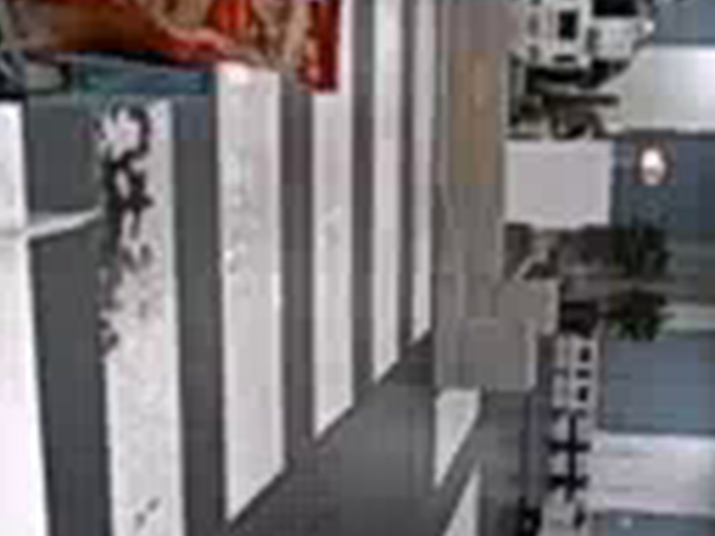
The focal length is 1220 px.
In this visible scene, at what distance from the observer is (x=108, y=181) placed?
8.450 feet

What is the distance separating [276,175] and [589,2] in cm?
591.6

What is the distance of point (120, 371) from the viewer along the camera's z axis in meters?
2.624

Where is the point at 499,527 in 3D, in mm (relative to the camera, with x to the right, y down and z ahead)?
(1274, 2315, 10554)

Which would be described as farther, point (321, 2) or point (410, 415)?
point (410, 415)

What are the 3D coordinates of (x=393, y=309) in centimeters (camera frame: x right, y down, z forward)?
(17.5, 20.0, 556.2)

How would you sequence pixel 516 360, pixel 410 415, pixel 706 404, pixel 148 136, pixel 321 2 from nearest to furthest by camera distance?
pixel 321 2, pixel 148 136, pixel 410 415, pixel 516 360, pixel 706 404

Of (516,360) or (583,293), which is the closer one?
(516,360)

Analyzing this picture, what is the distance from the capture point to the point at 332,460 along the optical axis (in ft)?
14.673

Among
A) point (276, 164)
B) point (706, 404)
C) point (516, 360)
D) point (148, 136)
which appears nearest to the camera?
point (148, 136)

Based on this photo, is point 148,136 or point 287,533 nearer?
point 148,136

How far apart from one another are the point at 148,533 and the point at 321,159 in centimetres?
177.9

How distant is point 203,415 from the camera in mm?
3136

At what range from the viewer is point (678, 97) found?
535.92 inches

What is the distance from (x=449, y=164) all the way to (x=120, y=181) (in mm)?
4465

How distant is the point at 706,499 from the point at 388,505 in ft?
30.165

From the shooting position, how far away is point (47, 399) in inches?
90.96

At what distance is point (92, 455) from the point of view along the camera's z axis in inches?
98.71

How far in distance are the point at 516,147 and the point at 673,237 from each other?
5.763 m

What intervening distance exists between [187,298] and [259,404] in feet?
2.236

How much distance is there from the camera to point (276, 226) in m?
3.719

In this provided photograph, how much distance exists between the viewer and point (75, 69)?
402 mm

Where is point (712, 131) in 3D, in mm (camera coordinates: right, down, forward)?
(3986, -1522, 13540)
